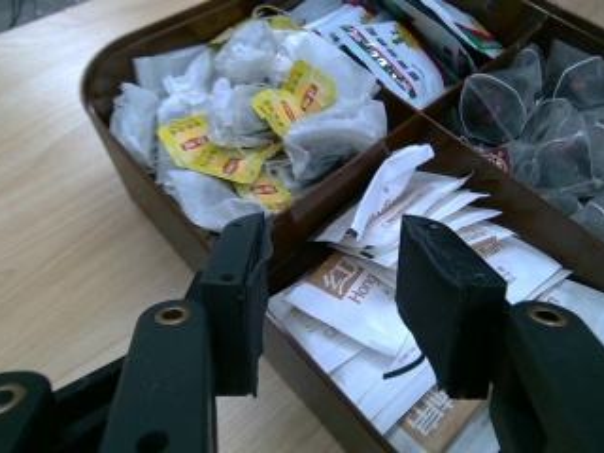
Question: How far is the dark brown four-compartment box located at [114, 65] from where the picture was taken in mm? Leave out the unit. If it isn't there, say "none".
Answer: 205

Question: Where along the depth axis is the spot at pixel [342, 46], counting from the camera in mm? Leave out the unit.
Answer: 229

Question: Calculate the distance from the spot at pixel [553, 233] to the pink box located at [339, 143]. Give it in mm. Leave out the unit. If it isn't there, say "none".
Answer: none

